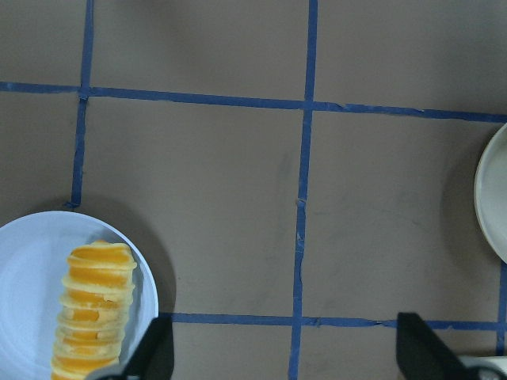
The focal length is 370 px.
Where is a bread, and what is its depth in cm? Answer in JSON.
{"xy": [91, 324], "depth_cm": 34.1}
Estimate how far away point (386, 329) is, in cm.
40.9
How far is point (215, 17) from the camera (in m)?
0.395
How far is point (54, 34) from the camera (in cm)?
38.5
